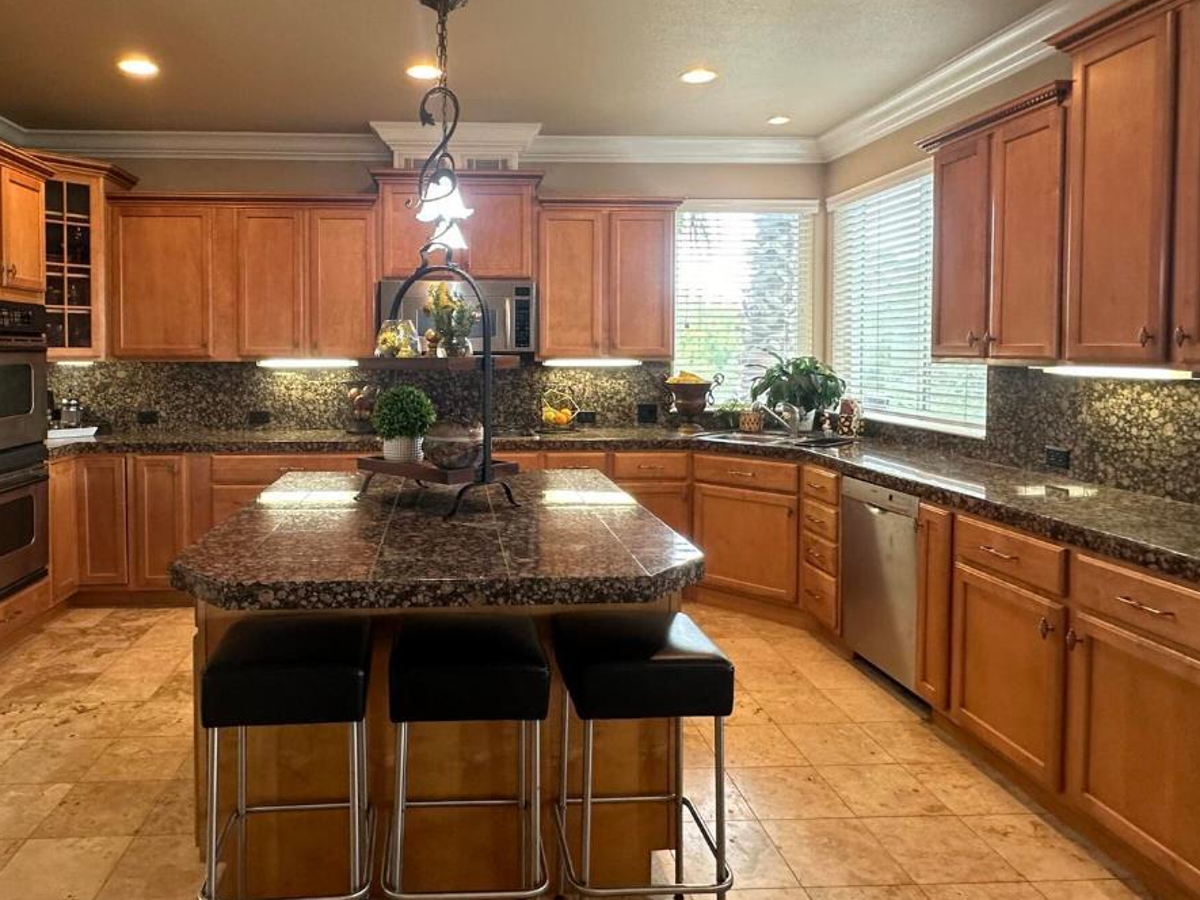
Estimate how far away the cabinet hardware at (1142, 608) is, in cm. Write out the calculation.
Endpoints: (1114, 596), (1176, 618)
Physical span ≈ 16.4 cm
Span in pixels = sqrt((1176 - 1114)^2 + (618 - 596)^2) = 66 px
Focal length ≈ 820 px
Depth = focal length * physical span / span in pixels = 820 * 16.4 / 66 = 203.8 cm
